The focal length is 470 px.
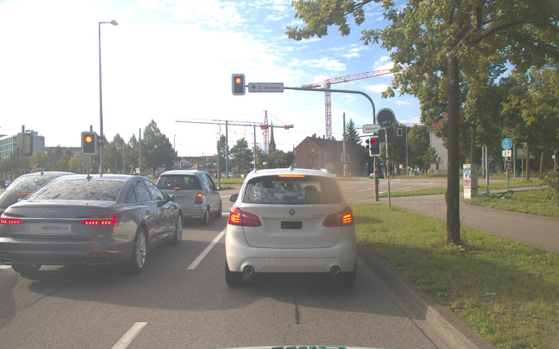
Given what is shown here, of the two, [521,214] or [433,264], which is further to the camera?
[521,214]

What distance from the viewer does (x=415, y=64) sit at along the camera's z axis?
9.96 m

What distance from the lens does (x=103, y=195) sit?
6.97 meters

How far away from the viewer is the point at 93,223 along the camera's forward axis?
248 inches

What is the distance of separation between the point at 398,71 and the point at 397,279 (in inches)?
205

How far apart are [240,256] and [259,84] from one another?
60.3 feet

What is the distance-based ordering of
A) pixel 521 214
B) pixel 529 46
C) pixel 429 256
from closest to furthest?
pixel 429 256
pixel 529 46
pixel 521 214

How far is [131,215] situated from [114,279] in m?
0.89

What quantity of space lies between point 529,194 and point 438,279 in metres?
18.3

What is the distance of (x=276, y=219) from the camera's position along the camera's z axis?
19.5ft

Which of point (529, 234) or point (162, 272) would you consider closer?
point (162, 272)

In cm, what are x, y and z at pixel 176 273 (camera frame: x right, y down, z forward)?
(-165, 150, 722)

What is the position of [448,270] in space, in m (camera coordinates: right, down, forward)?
(2.25, 1.29, 6.44)

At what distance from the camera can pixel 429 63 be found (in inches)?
388

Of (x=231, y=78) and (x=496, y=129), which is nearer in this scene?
(x=231, y=78)

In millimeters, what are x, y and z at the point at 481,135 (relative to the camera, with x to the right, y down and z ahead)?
(14629, -2572, 34788)

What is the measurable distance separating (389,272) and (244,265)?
2.28 metres

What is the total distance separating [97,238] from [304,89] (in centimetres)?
1839

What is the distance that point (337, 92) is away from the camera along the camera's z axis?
78.2ft

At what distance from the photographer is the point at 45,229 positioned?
249 inches

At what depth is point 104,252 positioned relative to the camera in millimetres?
6242

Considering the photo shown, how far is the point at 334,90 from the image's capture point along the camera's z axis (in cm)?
2378

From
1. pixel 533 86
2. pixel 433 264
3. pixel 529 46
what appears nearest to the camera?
pixel 433 264
